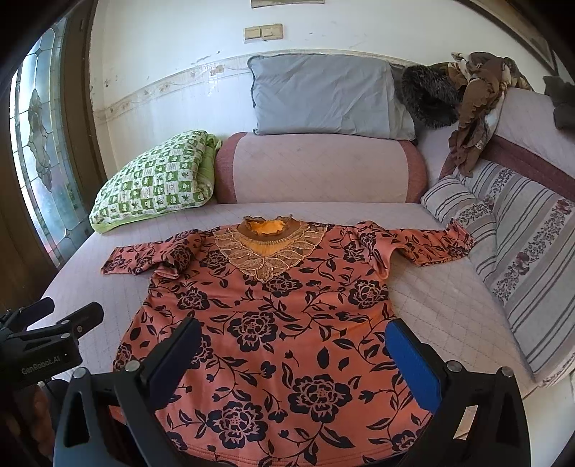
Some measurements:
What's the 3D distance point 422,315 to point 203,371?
About 38.0 centimetres
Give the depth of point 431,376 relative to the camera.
About 6.7 centimetres
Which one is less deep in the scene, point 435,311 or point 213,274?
Point 435,311
